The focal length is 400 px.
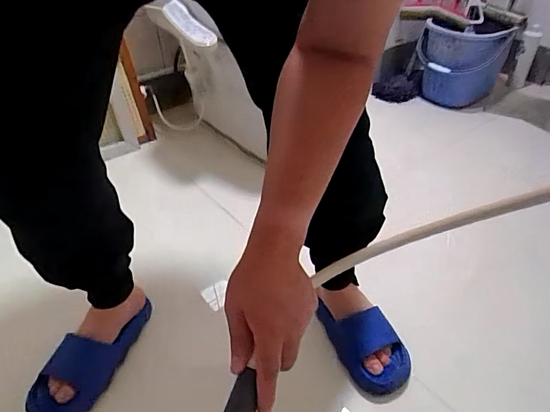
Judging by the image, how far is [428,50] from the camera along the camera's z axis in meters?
1.70

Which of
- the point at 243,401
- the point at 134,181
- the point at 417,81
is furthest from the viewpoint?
the point at 417,81

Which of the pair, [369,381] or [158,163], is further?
[158,163]

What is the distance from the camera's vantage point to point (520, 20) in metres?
1.56

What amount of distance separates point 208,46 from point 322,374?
846 mm

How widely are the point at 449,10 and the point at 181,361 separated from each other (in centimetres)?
174.6

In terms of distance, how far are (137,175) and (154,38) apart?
20.76 inches

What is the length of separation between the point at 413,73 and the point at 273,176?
167.1cm

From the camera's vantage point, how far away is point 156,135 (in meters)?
1.50

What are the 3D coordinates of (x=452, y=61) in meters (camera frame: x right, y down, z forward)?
(0.734, -0.598, 1.606)

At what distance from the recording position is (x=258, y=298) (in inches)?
14.58

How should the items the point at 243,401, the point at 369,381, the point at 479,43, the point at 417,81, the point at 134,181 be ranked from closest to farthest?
1. the point at 243,401
2. the point at 369,381
3. the point at 134,181
4. the point at 479,43
5. the point at 417,81

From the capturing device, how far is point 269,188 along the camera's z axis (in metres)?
0.42

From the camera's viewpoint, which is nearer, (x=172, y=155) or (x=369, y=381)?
(x=369, y=381)

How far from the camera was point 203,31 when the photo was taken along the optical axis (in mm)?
1061

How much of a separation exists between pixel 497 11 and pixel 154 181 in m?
1.57

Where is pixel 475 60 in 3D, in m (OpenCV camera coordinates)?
(0.811, -0.586, 1.562)

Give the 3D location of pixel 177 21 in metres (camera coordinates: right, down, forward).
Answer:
(-0.256, -0.493, 1.078)

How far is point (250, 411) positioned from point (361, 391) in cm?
44.7

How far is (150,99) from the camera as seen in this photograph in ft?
4.98

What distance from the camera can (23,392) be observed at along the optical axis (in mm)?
1002

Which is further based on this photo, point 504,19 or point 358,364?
point 504,19

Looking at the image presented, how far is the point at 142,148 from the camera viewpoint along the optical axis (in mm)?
1474
